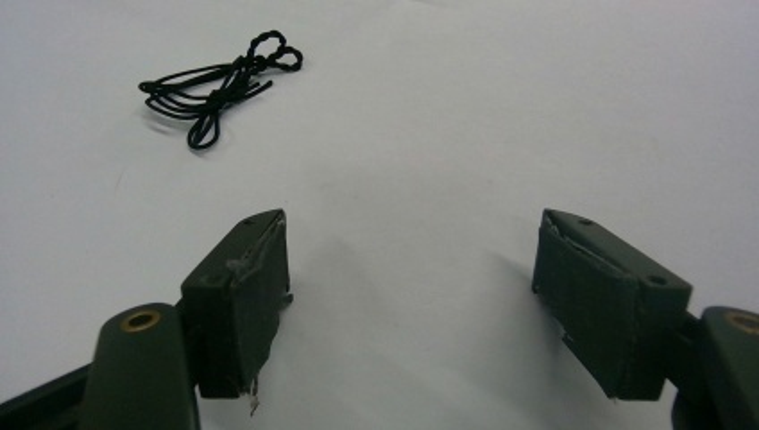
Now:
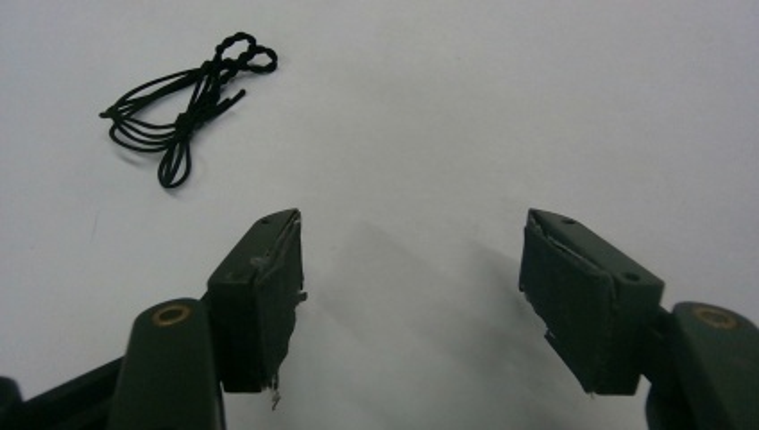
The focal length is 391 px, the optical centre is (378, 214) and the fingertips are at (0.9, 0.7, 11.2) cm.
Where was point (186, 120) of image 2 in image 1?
[218, 95]
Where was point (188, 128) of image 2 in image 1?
[220, 103]
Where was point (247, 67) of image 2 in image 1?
[276, 64]
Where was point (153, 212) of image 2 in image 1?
[178, 170]
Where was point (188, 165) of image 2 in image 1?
[216, 134]
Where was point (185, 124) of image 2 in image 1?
[217, 98]
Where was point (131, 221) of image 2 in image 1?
[156, 175]
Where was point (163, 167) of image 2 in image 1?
[193, 133]
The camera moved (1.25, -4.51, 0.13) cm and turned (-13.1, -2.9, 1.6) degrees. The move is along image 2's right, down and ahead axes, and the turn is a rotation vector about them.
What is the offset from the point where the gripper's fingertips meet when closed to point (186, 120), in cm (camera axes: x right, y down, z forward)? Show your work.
In image 1: (218, 95)
Lens distortion: small
With the camera's turn undone = (218, 95) rotated by (13.1, 2.9, -1.6) degrees = (221, -3)
Disparity in y = -3 − 120 = -123 px
Pixels from centre = -3 − 214 = -217 px
Depth = (focal length × move down − pixels from centre × move ahead) ÷ disparity = (391 × (-4.51) − (-217) × 0.13) ÷ (-123) = (-1763.41 − (-28.21)) ÷ (-123) = -1735.2 ÷ (-123) = 14.1 cm
Right of the camera = (x − centre x) × depth ÷ focal length = (186 − 378) × 14.1 ÷ 391 = -6.9 cm
Down from the camera = (y − centre y) × depth ÷ focal length = (120 − 214) × 14.1 ÷ 391 = -3.4 cm
From the fingertips = (right, down, depth) − fingertips = (-6.9, -3.4, 14.1) − (0.9, 0.7, 11.2) = (-7.8, -4.1, 2.9) cm
Between the fingers? no
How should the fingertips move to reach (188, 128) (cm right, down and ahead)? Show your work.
In image 1: (220, 103)
Lens distortion: small
With the camera's turn undone = (220, 103) rotated by (13.1, 2.9, -1.6) degrees = (224, 6)
Disparity in y = 6 − 128 = -122 px
Pixels from centre = 6 − 214 = -208 px
Depth = (focal length × move down − pixels from centre × move ahead) ÷ disparity = (391 × (-4.51) − (-208) × 0.13) ÷ (-122) = (-1763.41 − (-27.04)) ÷ (-122) = -1736.37 ÷ (-122) = 14.2 cm
Right of the camera = (x − centre x) × depth ÷ focal length = (188 − 378) × 14.2 ÷ 391 = -6.9 cm
Down from the camera = (y − centre y) × depth ÷ focal length = (128 − 214) × 14.2 ÷ 391 = -3.1 cm
From the fingertips = (right, down, depth) − fingertips = (-6.9, -3.1, 14.2) − (0.9, 0.7, 11.2) = (-7.8, -3.8, 3.0) cm
Between the fingers? no
